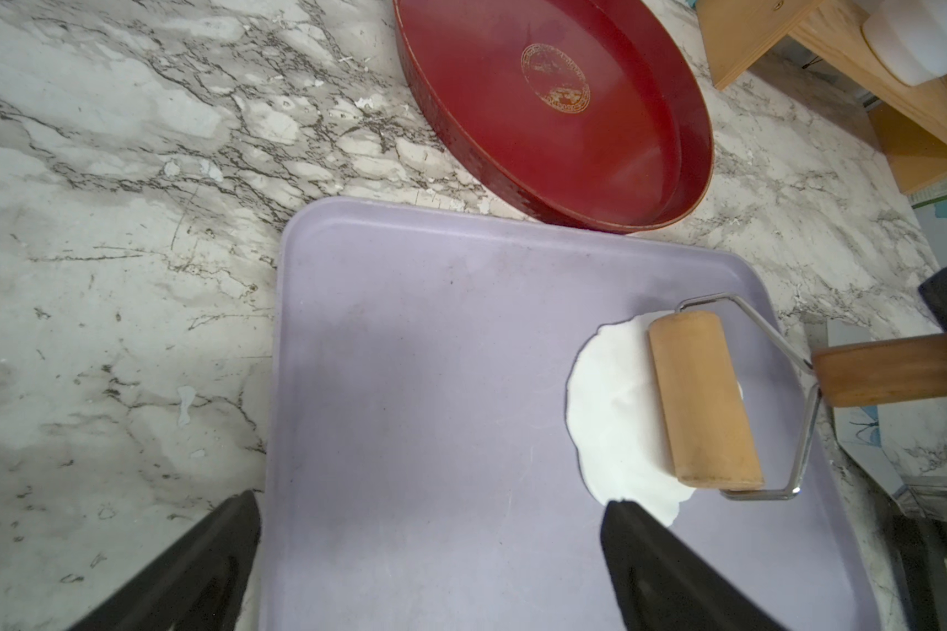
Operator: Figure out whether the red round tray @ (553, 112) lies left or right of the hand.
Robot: Right
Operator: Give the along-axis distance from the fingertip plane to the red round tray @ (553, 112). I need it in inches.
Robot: 11.0 inches
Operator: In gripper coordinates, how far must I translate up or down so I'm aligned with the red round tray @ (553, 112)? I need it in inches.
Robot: Up: 3.3 inches
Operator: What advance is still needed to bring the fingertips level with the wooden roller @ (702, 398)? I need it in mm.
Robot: 107 millimeters
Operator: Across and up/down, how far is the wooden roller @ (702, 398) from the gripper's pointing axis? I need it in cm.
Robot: Right: 15.8 centimeters, down: 5.3 centimeters
